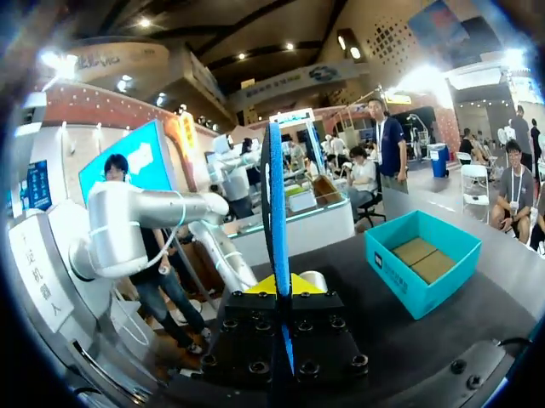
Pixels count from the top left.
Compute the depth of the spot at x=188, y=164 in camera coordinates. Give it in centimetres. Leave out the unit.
419
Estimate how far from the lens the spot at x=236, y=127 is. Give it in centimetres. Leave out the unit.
601
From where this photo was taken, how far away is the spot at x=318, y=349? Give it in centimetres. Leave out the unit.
5
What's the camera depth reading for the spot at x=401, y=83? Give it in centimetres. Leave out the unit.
394
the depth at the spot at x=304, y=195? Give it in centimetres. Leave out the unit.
141
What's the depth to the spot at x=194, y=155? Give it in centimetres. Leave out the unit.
453
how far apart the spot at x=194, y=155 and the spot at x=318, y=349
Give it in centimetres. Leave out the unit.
542
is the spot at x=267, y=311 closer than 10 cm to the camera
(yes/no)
Yes.
